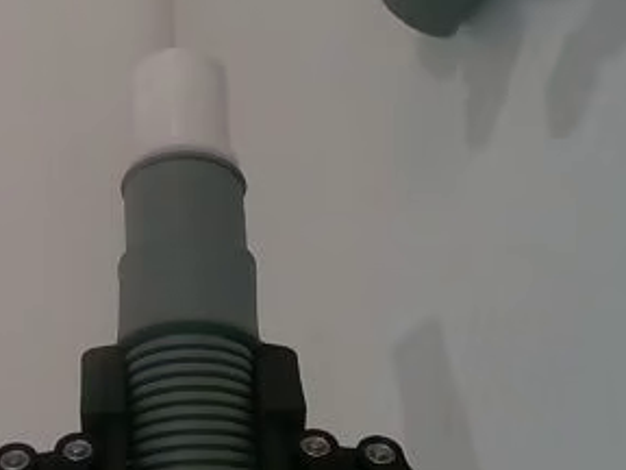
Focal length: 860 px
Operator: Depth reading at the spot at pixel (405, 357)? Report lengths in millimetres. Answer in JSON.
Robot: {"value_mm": 267}
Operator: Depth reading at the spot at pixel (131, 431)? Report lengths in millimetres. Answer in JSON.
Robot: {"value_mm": 149}
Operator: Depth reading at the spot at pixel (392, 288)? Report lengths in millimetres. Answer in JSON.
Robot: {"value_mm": 276}
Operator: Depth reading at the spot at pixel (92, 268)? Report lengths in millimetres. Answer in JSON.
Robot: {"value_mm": 451}
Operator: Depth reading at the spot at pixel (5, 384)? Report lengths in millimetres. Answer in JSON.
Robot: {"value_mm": 409}
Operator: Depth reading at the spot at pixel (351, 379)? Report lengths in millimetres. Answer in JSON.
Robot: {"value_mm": 283}
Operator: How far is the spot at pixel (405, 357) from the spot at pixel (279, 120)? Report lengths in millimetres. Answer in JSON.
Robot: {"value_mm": 116}
